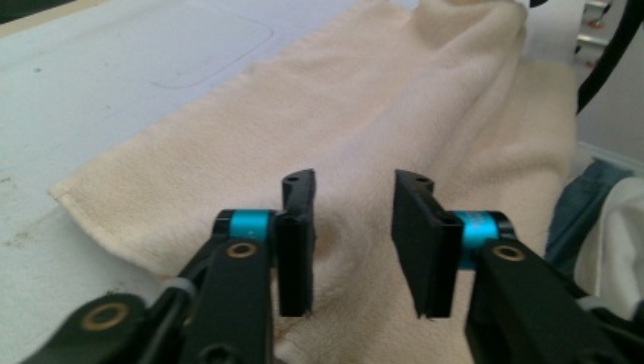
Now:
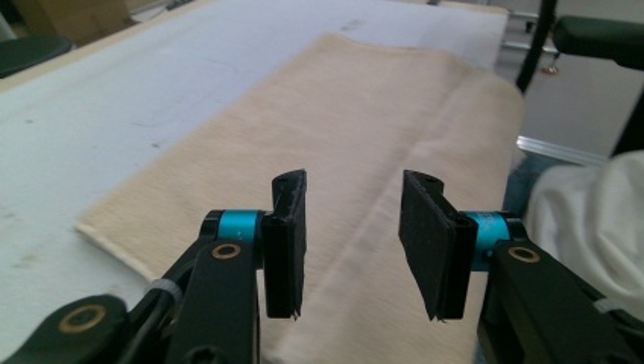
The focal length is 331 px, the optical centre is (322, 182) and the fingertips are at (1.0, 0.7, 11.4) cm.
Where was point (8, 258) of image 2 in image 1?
[0, 233]
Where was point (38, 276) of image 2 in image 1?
[32, 260]
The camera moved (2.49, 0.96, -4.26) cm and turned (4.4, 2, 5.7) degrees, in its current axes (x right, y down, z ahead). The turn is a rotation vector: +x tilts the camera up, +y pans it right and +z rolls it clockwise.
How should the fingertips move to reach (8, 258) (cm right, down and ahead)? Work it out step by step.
Match in image 1: (0, 233)
Lens distortion: small
Corrected for the turn = (0, 233) rotated by (-4.4, -2, -5.7) degrees = (-21, 296)
Shift in y = 296 - 258 = 38 px
Pixels from centre = 296 - 182 = 114 px
Depth = (focal length × move down - pixels from centre × move ahead) / shift = (331 × 0.96 - 114 × (-4.26)) / 38 = (317.76 - (-485.64)) / 38 = 803.4 / 38 = 21.1 cm
Right of the camera ≈ -20.2 cm
Down from the camera ≈ 5.0 cm
From the fingertips = (right, down, depth) - fingertips = (-20.2, 5.0, 21.1) - (1.0, 0.7, 11.4) = (-21.2, 4.3, 9.7) cm
Between the fingers? no
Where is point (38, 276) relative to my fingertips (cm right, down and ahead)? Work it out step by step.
Match in image 1: (32, 260)
Lens distortion: small
Corrected for the turn = (32, 260) rotated by (-4.4, -2, -5.7) degrees = (14, 321)
Shift in y = 321 - 276 = 45 px
Pixels from centre = 321 - 182 = 139 px
Depth = (focal length × move down - pixels from centre × move ahead) / shift = (331 × 0.96 - 139 × (-4.26)) / 45 = (317.76 - (-592.14)) / 45 = 909.9 / 45 = 20.2 cm
Right of the camera ≈ -17.5 cm
Down from the camera ≈ 5.9 cm
From the fingertips = (right, down, depth) - fingertips = (-17.5, 5.9, 20.2) - (1.0, 0.7, 11.4) = (-18.5, 5.2, 8.8) cm
Between the fingers? no
